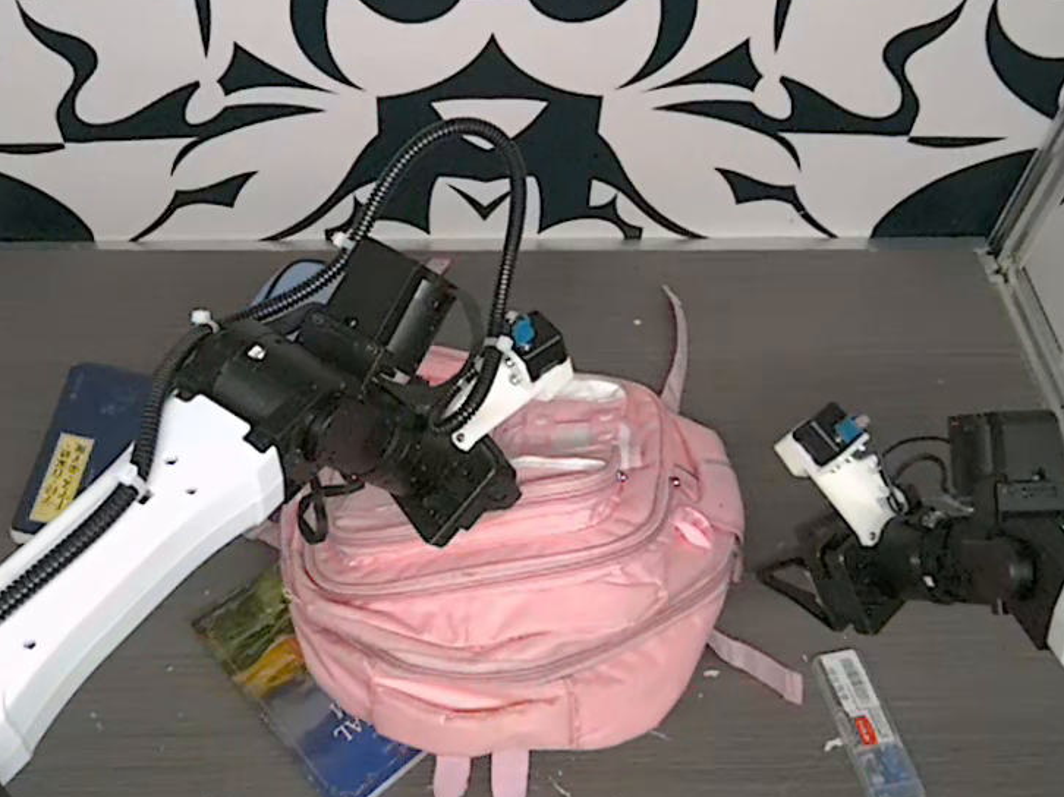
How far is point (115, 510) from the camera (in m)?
0.482
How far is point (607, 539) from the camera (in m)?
0.765
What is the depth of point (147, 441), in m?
0.507
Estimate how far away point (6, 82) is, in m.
1.133
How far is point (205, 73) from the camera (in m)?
1.124
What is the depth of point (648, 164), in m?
1.214
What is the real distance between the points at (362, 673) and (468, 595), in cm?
9.0
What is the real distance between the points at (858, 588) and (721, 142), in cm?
58.9
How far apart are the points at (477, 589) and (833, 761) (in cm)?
35.1
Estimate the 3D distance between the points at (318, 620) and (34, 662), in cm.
34.9
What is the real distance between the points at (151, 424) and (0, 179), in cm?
80.5
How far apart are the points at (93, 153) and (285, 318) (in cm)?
69.7
